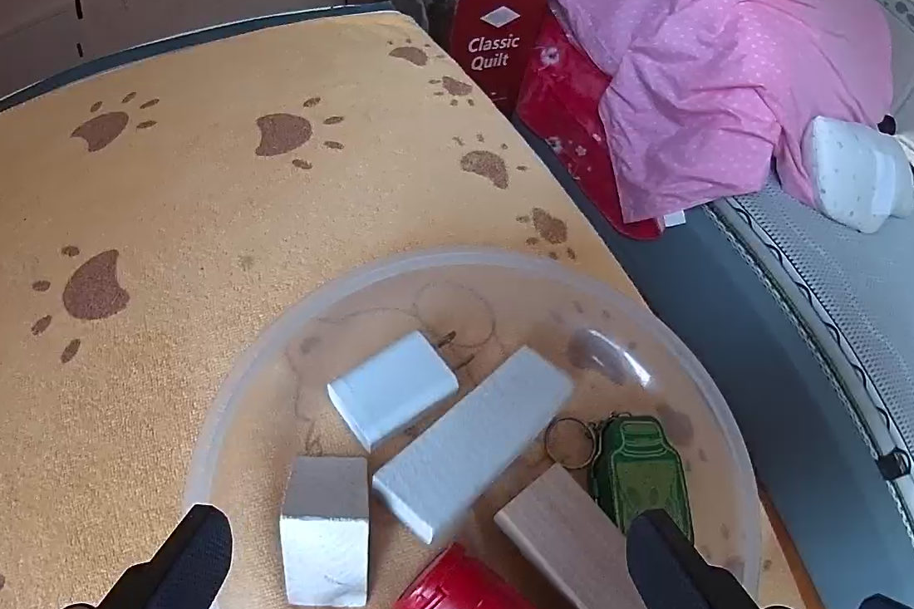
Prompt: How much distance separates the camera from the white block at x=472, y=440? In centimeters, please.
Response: It's 19.4 centimeters away.

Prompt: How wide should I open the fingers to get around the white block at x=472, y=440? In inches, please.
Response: Looks like 1.2 inches.

